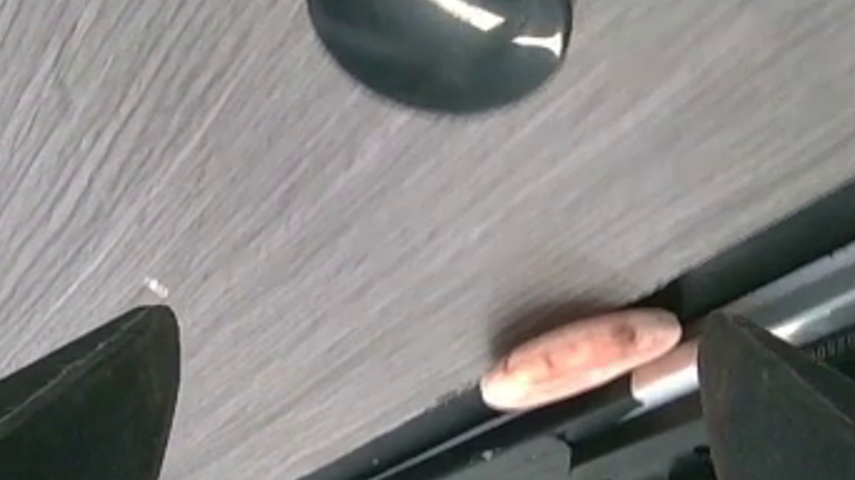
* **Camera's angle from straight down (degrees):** 51
